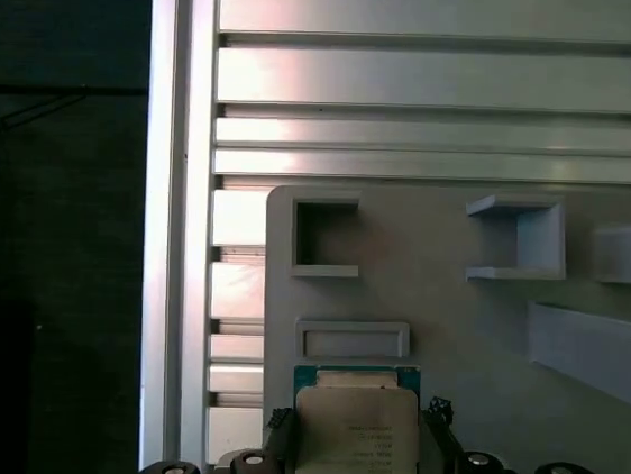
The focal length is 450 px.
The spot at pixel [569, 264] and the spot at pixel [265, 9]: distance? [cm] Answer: 22.1
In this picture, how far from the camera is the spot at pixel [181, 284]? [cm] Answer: 25.3
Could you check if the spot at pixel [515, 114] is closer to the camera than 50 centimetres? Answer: yes
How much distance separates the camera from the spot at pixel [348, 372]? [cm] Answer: 17.1
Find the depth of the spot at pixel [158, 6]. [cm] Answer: 25.7
